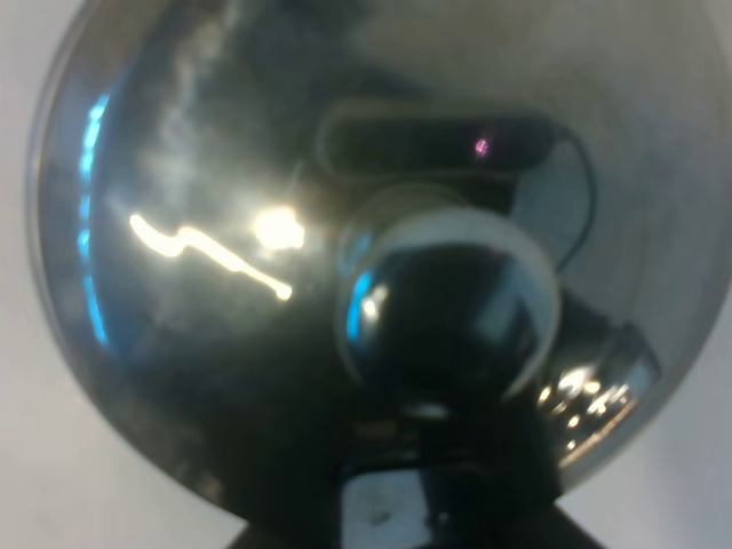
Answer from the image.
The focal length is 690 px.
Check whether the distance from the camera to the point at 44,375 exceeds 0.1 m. Yes.
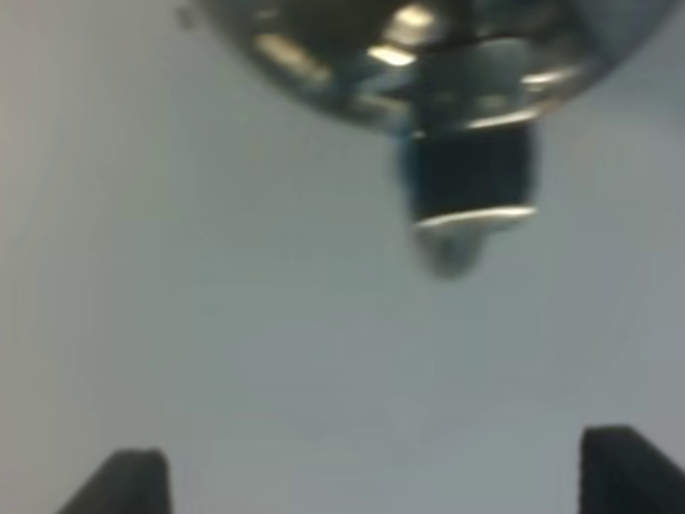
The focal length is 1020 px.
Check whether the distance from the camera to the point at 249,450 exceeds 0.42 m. No.
